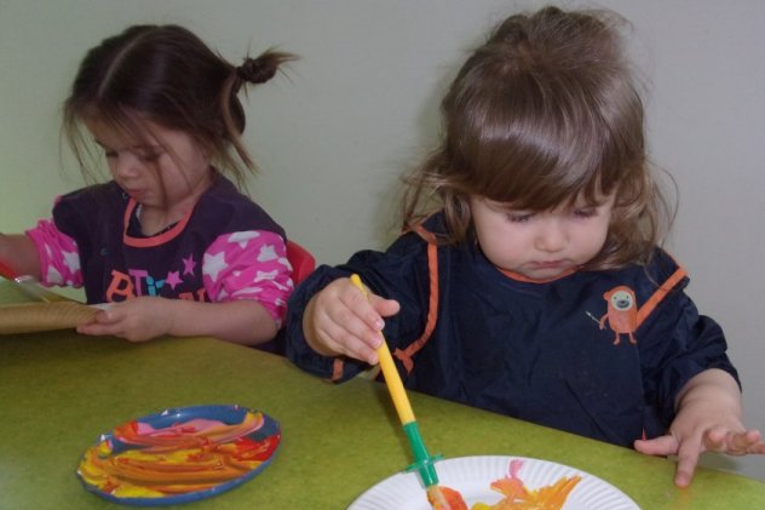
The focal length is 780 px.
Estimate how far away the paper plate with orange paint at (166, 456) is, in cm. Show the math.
Opposite edges: (77, 476), (281, 435)
Physical size ≈ 18.3 cm
Size in the image = √((281 - 77)² + (476 - 435)²) = 208 px
Depth = focal length × physical size / size in the image = 780 × 18.3 / 208 = 68.6 cm
